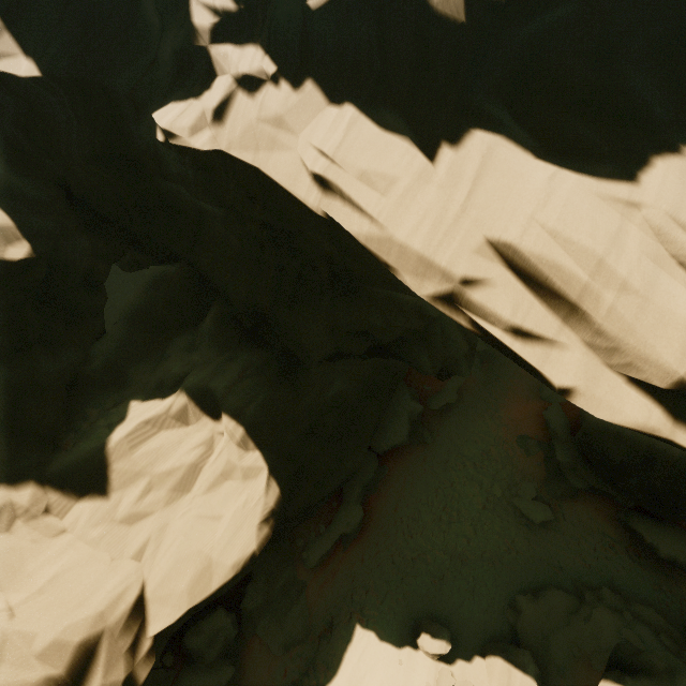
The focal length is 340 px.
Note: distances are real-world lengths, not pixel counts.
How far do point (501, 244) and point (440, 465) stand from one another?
50.3 feet

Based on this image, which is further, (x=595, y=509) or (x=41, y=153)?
(x=595, y=509)

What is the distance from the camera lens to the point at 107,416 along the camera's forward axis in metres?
11.3

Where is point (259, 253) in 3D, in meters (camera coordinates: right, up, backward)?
(-3.10, 3.34, -12.78)

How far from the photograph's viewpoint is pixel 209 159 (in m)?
9.84

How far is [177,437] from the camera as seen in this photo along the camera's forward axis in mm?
11656

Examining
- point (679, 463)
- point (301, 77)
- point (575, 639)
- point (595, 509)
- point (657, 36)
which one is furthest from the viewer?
point (595, 509)

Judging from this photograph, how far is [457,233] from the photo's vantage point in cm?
664

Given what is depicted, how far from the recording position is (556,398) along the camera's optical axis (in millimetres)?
21359

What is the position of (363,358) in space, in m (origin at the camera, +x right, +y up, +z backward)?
(0.80, -0.59, -13.05)

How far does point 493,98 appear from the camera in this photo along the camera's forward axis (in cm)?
705

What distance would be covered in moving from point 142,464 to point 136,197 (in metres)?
9.88

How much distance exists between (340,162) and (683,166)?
6.47m

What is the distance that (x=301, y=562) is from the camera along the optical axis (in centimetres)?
1424

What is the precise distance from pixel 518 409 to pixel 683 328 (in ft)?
58.1

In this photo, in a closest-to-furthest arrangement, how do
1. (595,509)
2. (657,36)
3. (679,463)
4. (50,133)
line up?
(657,36) < (50,133) < (679,463) < (595,509)

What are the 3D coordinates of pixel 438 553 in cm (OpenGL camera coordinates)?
(438, -962, -1567)

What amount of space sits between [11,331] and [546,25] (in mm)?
15711

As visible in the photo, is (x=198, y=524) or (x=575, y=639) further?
(x=575, y=639)

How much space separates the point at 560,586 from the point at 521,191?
17003 mm

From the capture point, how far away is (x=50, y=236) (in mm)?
11508

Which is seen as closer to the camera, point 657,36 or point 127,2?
point 657,36

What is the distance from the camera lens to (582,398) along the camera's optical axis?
601cm
